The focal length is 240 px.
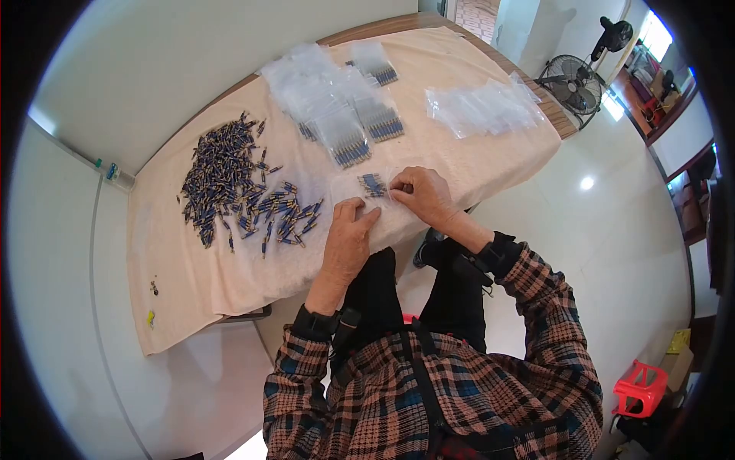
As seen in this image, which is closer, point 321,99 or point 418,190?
point 418,190

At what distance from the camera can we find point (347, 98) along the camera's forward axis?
0.418 meters

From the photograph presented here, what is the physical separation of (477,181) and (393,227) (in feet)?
0.587

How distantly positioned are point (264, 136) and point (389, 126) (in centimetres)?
28.9

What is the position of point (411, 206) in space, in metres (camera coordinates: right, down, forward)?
(0.068, -0.043, 0.358)

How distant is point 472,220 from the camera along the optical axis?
327mm

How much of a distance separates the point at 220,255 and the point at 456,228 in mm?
445

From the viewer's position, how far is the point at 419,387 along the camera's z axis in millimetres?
221

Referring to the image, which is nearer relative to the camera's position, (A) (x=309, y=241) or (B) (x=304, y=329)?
(B) (x=304, y=329)

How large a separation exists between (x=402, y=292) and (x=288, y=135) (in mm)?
877

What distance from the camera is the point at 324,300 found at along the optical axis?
34.0cm

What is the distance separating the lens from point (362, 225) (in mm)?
353

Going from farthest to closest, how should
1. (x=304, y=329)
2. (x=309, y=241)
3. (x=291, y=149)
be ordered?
(x=291, y=149) → (x=309, y=241) → (x=304, y=329)

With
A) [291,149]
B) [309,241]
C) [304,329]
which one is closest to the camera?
[304,329]

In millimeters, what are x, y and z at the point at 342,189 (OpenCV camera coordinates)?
(-45, -80, 415)

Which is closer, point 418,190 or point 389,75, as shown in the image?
point 418,190

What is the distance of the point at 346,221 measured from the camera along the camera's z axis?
1.156 feet

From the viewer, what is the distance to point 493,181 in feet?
1.305

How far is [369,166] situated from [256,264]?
27.8 cm

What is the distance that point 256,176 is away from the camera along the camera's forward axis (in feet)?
1.485

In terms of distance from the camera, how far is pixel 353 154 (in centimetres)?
42.4

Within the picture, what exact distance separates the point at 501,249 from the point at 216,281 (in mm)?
505

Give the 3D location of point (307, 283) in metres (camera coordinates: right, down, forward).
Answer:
(-0.106, 0.085, 0.398)
